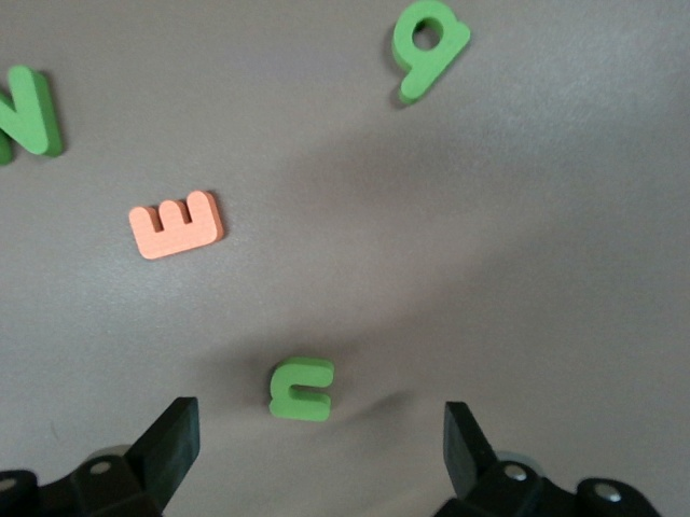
Input: How far sideways must you move the gripper to be aligned with the small green letter at (425, 65), in centimeters? A rough figure will do. Use signs: + is right.
Output: 4
Input: Checking: how far is the small green letter at (425, 65) from my camera right now, in centimeters? A rough figure will do.
Output: 15
Input: Vertically, in the gripper's view, how far is the small green letter at (425, 65) from the jaws' center line, in centimeters? A rough figure will do. Count up as positive.
Output: 13
